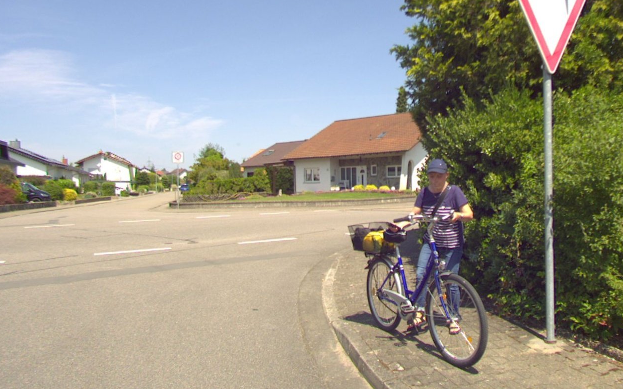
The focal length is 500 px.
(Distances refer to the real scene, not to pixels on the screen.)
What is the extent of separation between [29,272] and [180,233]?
19.0ft

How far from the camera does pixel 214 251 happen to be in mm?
10732

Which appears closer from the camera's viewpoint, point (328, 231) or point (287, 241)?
point (287, 241)

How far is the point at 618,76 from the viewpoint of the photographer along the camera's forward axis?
6311mm

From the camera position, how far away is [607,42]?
6.19m

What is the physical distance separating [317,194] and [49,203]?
22000 millimetres

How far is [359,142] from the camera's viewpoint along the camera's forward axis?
43866mm

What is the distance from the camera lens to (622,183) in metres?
3.56

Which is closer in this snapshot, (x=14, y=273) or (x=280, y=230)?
(x=14, y=273)

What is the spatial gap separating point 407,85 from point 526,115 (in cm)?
259

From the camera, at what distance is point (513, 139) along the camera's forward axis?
5.17 m

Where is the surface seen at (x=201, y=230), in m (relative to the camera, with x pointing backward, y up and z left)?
(-15.19, -1.04, 3.24)

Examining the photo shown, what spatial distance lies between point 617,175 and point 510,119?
6.35ft

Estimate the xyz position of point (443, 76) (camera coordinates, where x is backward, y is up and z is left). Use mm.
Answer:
(-6704, 1600, -1847)

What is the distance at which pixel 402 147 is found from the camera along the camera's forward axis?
3849cm

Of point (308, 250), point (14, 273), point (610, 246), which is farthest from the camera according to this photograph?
point (308, 250)

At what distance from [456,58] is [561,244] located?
387 centimetres

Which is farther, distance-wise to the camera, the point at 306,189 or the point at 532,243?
the point at 306,189

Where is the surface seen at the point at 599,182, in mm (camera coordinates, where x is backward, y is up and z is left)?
(-3617, 86, -2213)

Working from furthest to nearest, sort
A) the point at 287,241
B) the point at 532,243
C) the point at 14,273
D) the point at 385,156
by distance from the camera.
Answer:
1. the point at 385,156
2. the point at 287,241
3. the point at 14,273
4. the point at 532,243

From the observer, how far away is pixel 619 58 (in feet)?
20.7

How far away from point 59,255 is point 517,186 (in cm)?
919

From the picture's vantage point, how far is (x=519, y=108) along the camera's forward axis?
5721 millimetres
